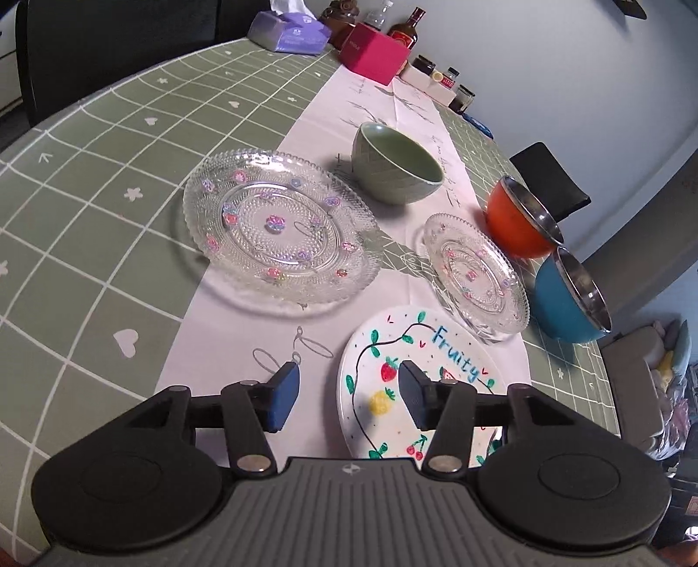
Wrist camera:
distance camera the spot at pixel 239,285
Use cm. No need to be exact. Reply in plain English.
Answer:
The picture puts the spot at pixel 239,285 at a depth of 19 cm.
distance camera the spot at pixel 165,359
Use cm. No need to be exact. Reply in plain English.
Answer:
The picture puts the spot at pixel 165,359 at a depth of 14 cm.
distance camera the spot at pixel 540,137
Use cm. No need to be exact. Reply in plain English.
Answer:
The picture puts the spot at pixel 540,137 at a depth of 104 cm.
